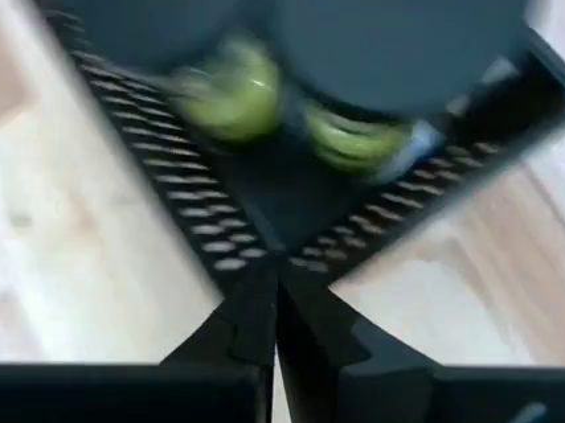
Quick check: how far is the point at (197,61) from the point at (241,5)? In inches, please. Estimated: 0.5 inches.
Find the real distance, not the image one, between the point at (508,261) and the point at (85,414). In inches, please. The distance is about 6.6 inches.
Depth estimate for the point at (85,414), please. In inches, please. The point at (85,414) sits about 1.4 inches away.
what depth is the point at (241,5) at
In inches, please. Roughly 3.1 inches.
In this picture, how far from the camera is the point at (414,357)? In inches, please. Around 2.5 inches.
